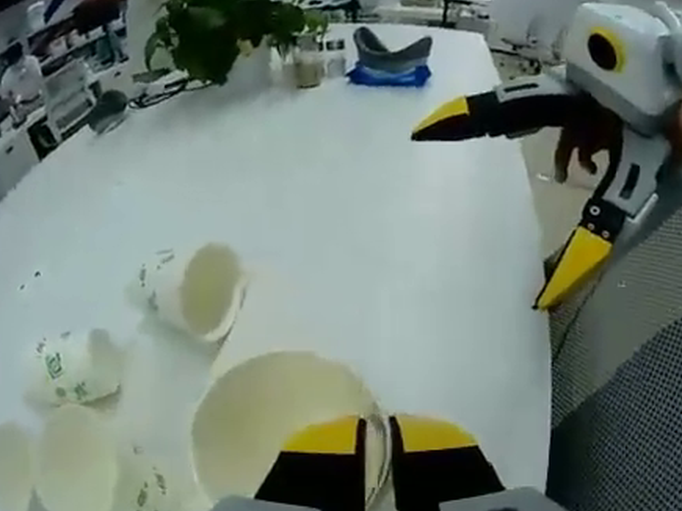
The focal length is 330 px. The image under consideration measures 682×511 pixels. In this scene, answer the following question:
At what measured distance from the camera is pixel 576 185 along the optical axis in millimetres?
1710

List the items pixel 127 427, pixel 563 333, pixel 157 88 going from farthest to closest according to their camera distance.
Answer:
pixel 157 88, pixel 563 333, pixel 127 427

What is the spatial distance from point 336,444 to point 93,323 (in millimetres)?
319

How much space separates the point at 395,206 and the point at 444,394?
0.684 ft

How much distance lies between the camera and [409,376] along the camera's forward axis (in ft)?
0.729

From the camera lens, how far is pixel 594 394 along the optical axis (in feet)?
0.600

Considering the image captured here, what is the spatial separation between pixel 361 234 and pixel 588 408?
0.856 feet

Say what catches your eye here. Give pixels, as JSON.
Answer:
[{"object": "mesh chair", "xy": [679, 403]}]

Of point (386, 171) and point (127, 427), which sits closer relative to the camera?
point (127, 427)

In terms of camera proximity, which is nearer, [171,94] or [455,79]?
[455,79]

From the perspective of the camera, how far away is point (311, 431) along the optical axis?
9.3 centimetres

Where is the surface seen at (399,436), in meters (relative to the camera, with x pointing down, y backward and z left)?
(0.054, -0.087, -0.016)

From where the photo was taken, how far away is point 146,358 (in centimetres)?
24.5

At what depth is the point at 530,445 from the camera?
0.563ft

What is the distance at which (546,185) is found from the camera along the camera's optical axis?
173.0 cm

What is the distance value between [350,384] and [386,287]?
166 millimetres

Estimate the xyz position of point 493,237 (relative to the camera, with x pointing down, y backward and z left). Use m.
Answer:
(-0.019, -0.310, -0.152)

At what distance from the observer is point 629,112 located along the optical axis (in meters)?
0.124
